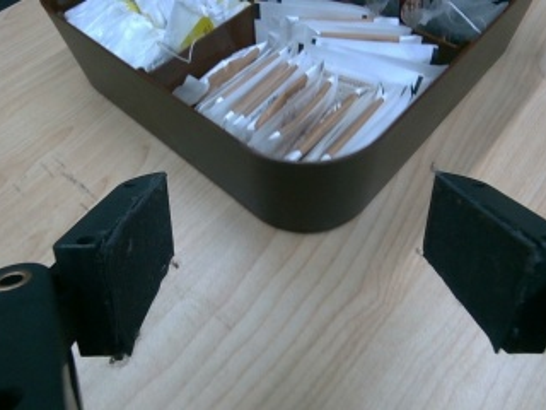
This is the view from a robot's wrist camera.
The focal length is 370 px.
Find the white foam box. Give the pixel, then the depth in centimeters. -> no white foam box in this image
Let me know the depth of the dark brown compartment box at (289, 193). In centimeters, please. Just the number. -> 17.1
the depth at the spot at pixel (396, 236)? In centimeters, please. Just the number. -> 19.8
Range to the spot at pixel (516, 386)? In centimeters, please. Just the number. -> 15.9
